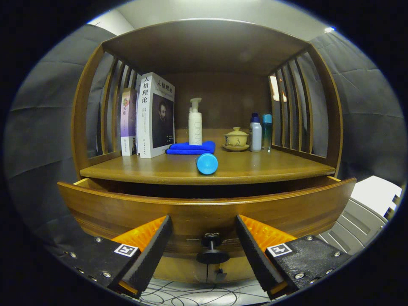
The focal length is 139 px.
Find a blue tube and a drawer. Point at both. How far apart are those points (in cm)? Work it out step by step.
Blue tube: at (206, 164), depth ≈ 21.5 cm
Drawer: at (131, 208), depth ≈ 14.0 cm
Gap across the image ≈ 10.7 cm
Depth gap = 21.5 - 14.0 = 7.5 cm
Total distance = sqrt(gap across the image^2 + depth gap^2) = sqrt(10.7^2 + 7.5^2) = 13.1 cm
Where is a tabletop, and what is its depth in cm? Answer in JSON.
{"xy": [268, 167], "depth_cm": 25.0}
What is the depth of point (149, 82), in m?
0.300
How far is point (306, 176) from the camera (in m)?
0.206
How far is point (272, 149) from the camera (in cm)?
47.5
